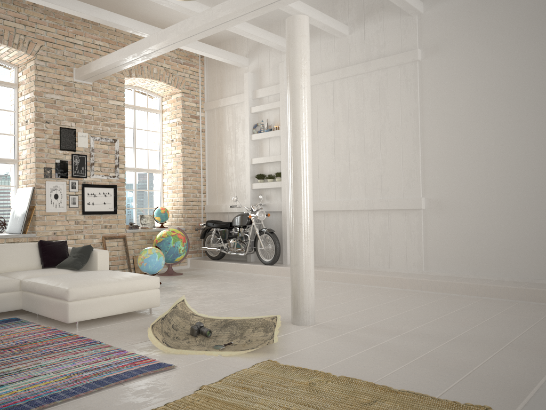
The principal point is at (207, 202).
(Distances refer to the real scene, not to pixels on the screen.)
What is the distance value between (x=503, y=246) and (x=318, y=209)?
2.85 meters

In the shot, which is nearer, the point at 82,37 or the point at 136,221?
the point at 82,37

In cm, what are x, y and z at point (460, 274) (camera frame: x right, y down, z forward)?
(358, 102, 672)

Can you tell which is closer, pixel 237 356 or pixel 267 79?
pixel 237 356

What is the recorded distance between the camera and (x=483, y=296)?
19.8 feet

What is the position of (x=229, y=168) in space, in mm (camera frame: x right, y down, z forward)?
(452, -704, 9981)

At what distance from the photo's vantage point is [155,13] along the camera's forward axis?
8622mm

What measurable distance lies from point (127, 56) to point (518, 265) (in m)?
6.16

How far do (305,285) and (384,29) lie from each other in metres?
4.96

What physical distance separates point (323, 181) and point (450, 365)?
16.9 ft

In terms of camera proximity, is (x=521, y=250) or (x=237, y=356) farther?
(x=521, y=250)

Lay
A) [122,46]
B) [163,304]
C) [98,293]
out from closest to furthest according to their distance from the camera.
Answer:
[98,293] < [163,304] < [122,46]

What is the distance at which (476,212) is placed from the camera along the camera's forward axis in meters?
6.64

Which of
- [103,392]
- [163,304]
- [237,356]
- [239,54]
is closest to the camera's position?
[103,392]

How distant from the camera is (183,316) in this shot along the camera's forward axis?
4.83 m

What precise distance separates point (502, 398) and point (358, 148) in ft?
18.2

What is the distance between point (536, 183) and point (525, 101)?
3.59 feet

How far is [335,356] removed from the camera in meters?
3.69

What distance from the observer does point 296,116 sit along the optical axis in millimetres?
4759

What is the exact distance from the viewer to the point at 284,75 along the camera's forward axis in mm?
8790

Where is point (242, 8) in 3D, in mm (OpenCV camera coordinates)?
(411, -2247, 5519)

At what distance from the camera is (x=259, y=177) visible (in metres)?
9.24

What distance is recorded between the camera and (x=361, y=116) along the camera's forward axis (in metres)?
7.85
